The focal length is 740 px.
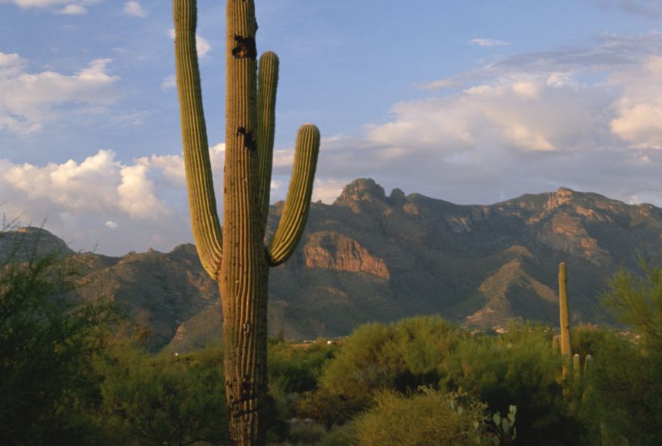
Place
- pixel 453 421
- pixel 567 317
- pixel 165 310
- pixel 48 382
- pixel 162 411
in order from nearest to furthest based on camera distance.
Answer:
pixel 48 382 < pixel 453 421 < pixel 162 411 < pixel 567 317 < pixel 165 310

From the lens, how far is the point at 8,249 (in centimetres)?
1073

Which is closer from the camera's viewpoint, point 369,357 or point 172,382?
point 172,382

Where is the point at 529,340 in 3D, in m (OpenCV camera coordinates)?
(4.75, 2.80, 17.53)

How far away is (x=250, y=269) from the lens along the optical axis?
30.3ft

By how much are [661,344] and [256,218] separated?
5.76 m

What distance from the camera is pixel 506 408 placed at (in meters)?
15.0

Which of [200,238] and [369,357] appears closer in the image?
[200,238]

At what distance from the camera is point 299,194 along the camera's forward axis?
10.4m

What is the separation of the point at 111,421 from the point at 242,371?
4.30 m

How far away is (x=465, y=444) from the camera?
34.3 ft

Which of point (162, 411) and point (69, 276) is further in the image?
point (162, 411)

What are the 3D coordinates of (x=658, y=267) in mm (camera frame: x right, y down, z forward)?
(4845, 666, 10875)

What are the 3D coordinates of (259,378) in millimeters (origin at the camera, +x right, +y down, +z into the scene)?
(-891, 1930, 9102)

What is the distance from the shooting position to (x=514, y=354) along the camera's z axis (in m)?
15.9

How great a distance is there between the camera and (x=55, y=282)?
368 inches

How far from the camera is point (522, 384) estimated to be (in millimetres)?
15258

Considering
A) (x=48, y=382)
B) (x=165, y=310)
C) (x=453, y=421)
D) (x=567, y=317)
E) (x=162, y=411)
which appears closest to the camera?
(x=48, y=382)

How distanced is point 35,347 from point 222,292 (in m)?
2.29

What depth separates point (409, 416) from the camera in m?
10.5

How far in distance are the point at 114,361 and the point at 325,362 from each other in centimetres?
941

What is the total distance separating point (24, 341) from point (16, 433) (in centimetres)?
106

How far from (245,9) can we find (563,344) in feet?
35.7
